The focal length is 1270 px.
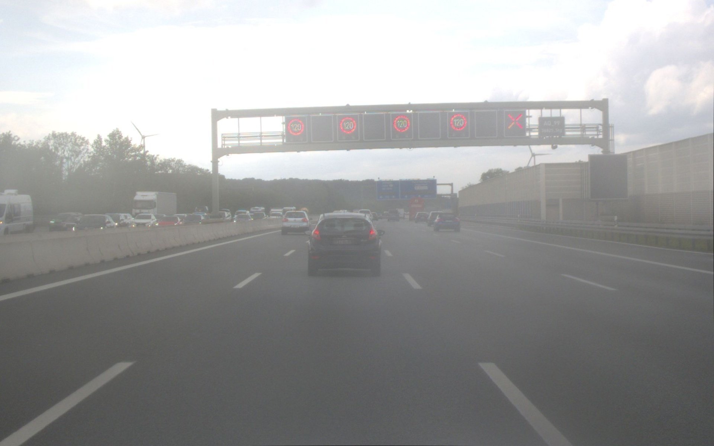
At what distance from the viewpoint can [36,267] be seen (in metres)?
27.7

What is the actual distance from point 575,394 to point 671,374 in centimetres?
164

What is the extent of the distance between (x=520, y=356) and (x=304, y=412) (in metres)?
4.33

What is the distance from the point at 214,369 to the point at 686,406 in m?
4.51

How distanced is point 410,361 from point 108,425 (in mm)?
4469

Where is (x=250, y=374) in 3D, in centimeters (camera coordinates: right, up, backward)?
(-96, -143, -1174)

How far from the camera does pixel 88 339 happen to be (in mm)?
14850

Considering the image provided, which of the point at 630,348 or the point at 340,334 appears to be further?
the point at 340,334

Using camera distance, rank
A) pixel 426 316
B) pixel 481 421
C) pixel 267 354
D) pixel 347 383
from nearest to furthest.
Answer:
pixel 481 421
pixel 347 383
pixel 267 354
pixel 426 316

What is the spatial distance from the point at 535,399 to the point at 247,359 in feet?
12.0

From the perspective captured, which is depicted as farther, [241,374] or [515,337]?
[515,337]

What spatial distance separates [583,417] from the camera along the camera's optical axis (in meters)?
9.55

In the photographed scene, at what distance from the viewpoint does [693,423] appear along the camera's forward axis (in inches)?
364

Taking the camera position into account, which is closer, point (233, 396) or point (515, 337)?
point (233, 396)

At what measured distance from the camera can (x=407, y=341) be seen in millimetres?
14795

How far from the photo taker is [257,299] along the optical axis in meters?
21.4

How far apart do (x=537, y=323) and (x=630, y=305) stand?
382 cm

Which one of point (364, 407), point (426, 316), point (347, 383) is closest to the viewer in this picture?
point (364, 407)

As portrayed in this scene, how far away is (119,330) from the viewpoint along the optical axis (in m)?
16.0

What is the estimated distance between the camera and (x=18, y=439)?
27.7ft

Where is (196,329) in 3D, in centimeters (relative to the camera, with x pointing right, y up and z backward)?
(-203, -141, -1638)

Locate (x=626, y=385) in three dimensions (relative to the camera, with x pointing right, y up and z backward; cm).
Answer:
(238, -145, -1115)

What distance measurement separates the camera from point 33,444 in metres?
8.27
